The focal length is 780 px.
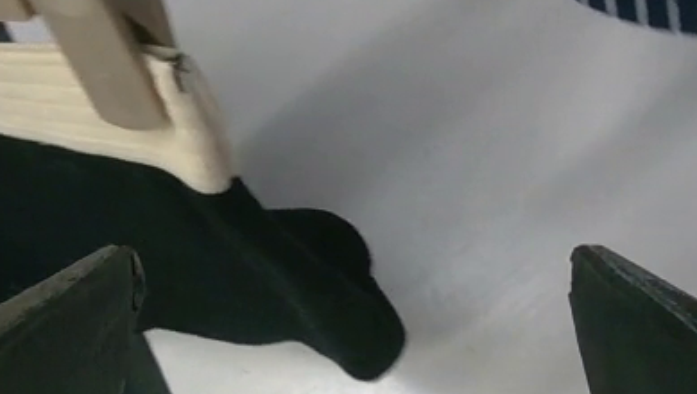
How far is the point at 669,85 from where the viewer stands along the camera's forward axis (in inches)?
14.78

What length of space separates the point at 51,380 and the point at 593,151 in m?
0.319

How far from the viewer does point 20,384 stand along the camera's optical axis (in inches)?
3.93

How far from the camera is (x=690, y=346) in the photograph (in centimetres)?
9.6

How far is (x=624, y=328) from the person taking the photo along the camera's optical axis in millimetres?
119

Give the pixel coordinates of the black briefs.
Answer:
[68,224]

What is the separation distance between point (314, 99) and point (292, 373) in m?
0.157

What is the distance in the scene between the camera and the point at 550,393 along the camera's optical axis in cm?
35.4

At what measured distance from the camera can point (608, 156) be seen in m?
0.376

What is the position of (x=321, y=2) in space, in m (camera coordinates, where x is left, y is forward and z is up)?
(0.016, 0.474, 0.120)

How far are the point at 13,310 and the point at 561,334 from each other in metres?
0.295

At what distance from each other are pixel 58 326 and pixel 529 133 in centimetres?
31.9

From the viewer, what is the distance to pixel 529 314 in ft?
1.209

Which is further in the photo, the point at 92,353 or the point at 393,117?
the point at 393,117

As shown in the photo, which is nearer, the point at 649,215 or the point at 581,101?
the point at 649,215

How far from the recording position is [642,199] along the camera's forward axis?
0.364 m

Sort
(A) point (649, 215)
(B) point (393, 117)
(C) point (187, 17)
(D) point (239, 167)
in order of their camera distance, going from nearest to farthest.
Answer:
(A) point (649, 215), (B) point (393, 117), (D) point (239, 167), (C) point (187, 17)

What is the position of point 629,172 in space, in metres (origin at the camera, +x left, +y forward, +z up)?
(-0.135, 0.370, 0.012)
